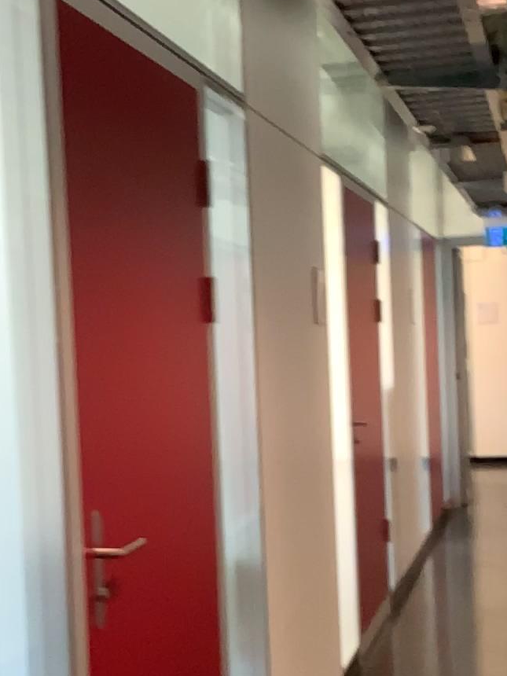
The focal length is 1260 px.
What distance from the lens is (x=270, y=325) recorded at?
414 cm

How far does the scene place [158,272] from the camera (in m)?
2.96

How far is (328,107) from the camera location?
16.2 feet

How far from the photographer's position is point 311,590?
4.44 metres

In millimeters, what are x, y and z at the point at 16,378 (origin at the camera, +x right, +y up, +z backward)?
(-430, -74, -2311)

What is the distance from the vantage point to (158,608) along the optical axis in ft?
9.44

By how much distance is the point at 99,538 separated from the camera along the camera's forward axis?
2517 mm

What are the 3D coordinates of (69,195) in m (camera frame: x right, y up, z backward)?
(-0.35, 0.27, -2.43)

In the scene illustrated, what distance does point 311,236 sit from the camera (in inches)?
183

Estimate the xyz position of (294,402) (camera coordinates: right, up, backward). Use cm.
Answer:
(14, -22, -436)

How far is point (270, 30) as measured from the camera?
14.3 feet

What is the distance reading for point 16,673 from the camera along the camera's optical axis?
7.50 feet
